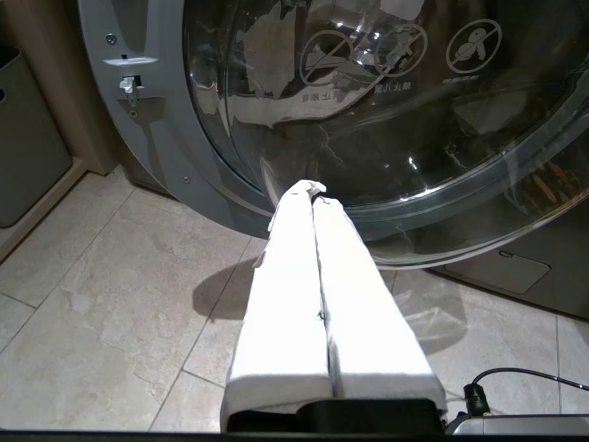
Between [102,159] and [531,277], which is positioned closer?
[531,277]

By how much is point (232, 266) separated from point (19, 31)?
0.627 metres

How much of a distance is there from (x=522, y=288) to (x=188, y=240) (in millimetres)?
740

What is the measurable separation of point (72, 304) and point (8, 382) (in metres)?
0.180

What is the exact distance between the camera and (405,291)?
892 millimetres

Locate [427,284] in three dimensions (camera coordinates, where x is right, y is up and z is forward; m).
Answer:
(0.295, -0.142, 0.907)

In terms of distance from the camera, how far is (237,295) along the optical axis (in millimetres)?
867

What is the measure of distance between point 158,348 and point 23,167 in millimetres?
512

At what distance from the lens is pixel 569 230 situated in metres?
0.693

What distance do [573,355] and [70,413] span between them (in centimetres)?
98.0

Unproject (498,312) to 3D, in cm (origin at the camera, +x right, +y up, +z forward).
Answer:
(43.6, -19.5, 87.3)

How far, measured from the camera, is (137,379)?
745 millimetres

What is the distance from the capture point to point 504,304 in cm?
88.4

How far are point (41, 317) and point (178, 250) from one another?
0.319 meters

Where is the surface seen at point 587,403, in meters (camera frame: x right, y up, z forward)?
(0.547, -0.341, 0.765)

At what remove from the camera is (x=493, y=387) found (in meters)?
0.772

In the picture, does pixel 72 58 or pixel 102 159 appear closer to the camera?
pixel 72 58

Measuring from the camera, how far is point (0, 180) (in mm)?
819

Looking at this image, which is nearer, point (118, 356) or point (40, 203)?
point (118, 356)

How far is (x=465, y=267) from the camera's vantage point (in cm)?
85.4

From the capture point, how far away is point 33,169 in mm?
892
